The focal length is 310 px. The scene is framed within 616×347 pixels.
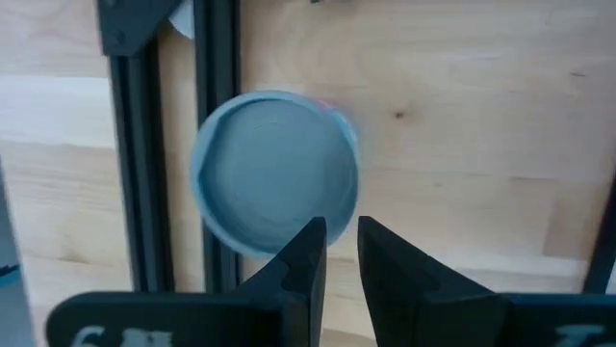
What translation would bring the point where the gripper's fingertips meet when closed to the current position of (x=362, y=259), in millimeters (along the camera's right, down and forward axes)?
(6, 7, -13)

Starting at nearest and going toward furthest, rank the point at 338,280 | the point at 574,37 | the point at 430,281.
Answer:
the point at 430,281, the point at 574,37, the point at 338,280

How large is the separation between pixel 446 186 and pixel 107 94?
9.06 inches

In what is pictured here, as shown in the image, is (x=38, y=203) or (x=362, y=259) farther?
(x=38, y=203)

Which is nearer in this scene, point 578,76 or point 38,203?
point 578,76

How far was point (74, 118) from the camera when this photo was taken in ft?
0.712

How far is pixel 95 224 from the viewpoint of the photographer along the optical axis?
236 mm

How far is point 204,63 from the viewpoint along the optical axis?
0.177 meters

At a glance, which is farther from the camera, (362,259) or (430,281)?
(362,259)

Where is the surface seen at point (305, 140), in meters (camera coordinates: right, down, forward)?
(-0.002, -0.014, 0.119)

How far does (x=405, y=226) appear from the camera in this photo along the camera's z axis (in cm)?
20.1

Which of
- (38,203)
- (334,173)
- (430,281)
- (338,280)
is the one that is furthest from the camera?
(38,203)

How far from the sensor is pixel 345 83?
0.185 m

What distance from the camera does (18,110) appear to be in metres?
0.223

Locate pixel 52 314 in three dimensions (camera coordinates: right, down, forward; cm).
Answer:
(-3.1, 1.6, 3.7)

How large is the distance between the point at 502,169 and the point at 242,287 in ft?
0.586

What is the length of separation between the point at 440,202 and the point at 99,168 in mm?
236

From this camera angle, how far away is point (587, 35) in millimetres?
160

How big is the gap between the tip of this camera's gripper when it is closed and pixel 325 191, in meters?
0.020

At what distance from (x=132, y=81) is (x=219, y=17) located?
67 mm

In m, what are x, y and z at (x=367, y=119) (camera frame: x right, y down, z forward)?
(0.034, -0.035, 0.188)

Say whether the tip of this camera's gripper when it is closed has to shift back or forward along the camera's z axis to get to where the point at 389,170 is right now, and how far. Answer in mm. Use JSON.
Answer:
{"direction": "forward", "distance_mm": 84}

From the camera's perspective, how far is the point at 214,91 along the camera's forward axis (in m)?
0.183

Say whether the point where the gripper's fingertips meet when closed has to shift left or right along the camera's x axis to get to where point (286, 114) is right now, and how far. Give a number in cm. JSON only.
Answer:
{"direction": "left", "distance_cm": 1.9}

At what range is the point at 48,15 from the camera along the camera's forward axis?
0.202 metres

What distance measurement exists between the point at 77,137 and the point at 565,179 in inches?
12.55

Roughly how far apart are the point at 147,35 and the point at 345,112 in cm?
12.1
